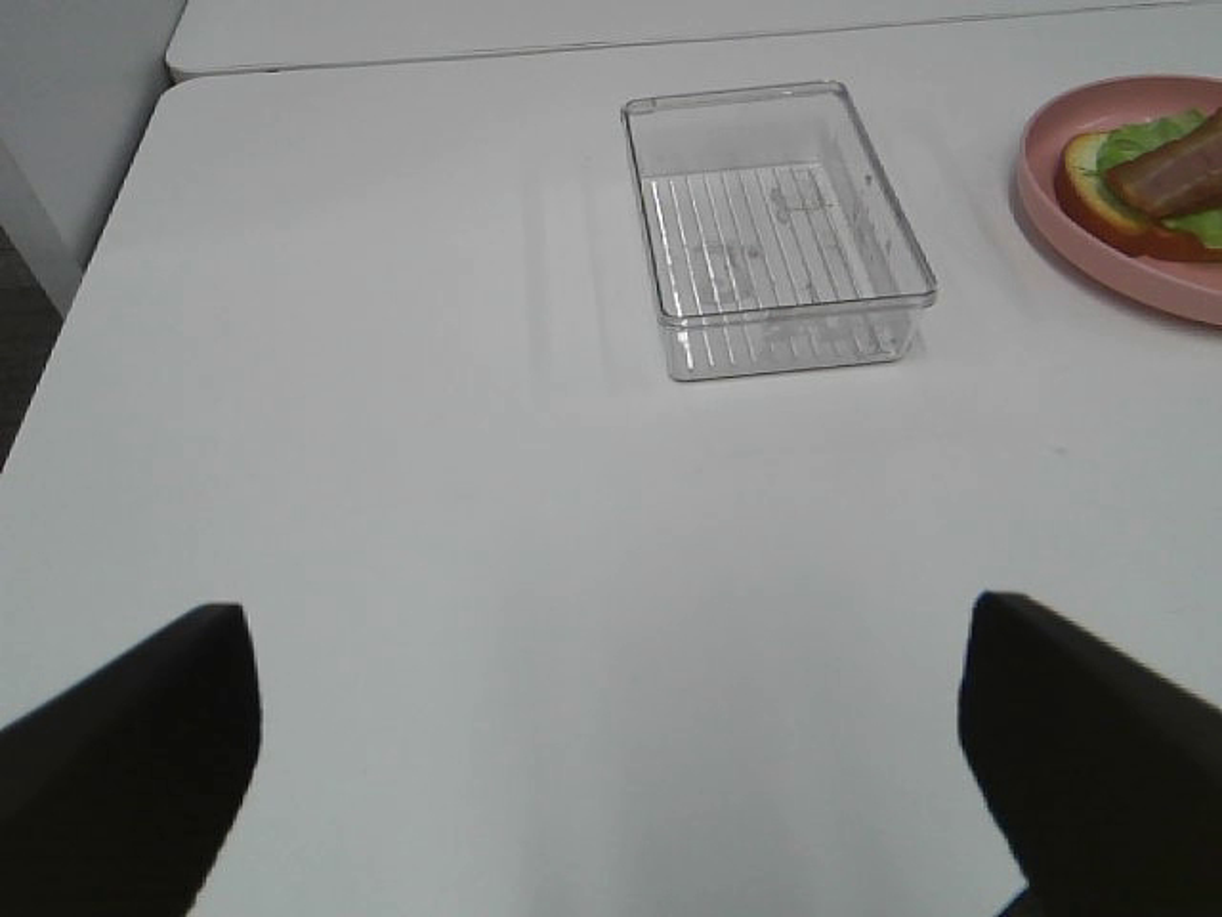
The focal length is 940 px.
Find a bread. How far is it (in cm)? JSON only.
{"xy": [1083, 195], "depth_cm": 52.7}
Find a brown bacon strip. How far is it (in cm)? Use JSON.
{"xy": [1173, 180], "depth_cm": 50.1}
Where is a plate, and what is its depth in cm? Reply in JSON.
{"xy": [1186, 291], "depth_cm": 47.6}
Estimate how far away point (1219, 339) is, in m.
0.488
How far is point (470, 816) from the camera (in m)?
0.345
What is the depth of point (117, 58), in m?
0.630
